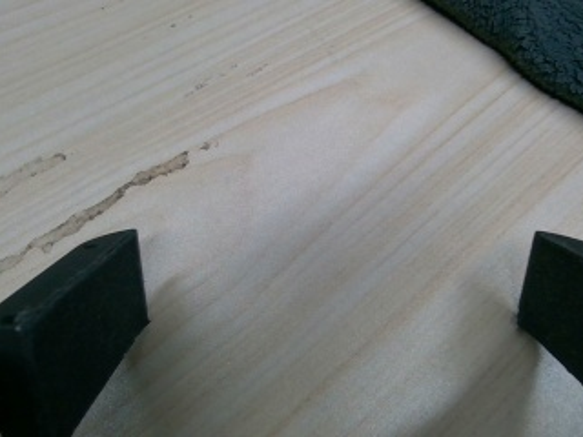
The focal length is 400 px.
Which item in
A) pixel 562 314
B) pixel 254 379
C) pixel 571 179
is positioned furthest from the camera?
pixel 571 179

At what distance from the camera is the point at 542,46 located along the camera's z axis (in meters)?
0.130

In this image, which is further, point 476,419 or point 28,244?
point 28,244

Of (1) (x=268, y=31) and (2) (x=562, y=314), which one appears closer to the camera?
(2) (x=562, y=314)

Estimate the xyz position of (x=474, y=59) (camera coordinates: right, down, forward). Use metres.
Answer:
(0.065, -0.056, 0.138)

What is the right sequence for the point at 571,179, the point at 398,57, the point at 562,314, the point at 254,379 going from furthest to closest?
the point at 398,57
the point at 571,179
the point at 254,379
the point at 562,314

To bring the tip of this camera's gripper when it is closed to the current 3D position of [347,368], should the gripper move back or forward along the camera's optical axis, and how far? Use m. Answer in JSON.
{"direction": "back", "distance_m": 0.021}

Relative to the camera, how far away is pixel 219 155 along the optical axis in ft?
0.395

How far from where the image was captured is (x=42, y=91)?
0.437 feet

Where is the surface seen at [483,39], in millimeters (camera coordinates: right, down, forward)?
(69, -65, 141)

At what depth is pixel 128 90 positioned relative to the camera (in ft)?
0.437

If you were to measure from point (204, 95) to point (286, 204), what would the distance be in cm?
5.0

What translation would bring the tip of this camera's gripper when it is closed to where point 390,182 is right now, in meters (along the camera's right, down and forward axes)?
(0.018, -0.018, 0.002)

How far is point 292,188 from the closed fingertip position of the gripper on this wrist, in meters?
0.020

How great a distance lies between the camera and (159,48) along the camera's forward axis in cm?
14.2

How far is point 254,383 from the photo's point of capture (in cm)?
9.1

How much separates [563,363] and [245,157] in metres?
0.092

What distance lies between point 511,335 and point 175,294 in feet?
0.274

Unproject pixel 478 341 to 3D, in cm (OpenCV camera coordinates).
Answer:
(4.5, 3.0, 9.5)

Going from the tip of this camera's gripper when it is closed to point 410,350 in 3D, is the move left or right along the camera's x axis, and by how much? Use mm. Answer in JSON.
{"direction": "right", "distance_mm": 17}

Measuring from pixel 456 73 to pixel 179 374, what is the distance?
0.417 ft

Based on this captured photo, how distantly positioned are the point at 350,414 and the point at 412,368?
18 mm

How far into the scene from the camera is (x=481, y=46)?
0.141 meters

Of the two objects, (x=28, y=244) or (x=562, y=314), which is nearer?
(x=562, y=314)

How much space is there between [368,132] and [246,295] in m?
0.063

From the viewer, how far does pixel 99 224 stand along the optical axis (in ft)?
0.362

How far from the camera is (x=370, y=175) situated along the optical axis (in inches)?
4.58
